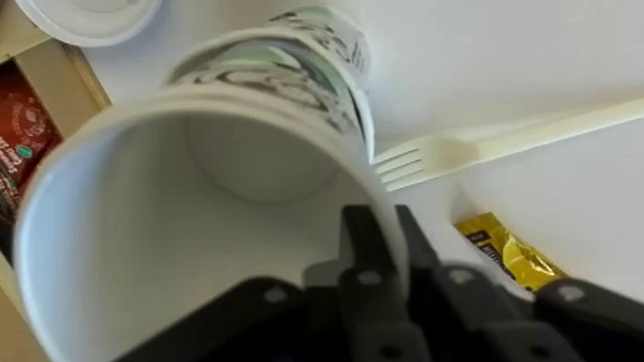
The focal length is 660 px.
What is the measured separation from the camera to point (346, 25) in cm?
32.8

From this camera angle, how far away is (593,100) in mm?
336

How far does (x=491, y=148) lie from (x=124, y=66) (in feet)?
0.68

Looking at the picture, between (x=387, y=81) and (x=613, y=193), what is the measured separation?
12.7cm

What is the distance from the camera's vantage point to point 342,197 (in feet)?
0.75

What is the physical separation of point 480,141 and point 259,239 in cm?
16.9

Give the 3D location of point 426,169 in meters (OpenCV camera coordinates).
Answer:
(0.055, -0.006, 0.362)

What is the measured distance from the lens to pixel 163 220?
0.21 metres

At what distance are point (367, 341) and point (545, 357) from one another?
2.5 cm

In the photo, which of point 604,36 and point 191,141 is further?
point 604,36

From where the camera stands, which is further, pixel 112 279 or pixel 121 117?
pixel 112 279

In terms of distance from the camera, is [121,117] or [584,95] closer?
[121,117]

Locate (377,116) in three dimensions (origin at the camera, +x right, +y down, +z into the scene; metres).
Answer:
(0.029, -0.035, 0.360)

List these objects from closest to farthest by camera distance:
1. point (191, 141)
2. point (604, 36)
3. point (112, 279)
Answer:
point (112, 279) → point (191, 141) → point (604, 36)

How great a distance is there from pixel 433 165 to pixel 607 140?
0.08 m

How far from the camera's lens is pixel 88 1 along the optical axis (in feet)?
1.15

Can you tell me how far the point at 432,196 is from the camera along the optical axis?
375 mm

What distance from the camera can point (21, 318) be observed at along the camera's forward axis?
0.28 m

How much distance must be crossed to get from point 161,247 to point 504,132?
0.21 metres

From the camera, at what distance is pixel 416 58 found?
0.34m

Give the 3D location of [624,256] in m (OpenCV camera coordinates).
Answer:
(0.158, 0.040, 0.369)

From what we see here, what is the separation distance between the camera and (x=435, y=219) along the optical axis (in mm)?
381

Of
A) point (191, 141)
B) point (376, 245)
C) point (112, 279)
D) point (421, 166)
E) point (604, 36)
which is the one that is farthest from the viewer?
point (421, 166)
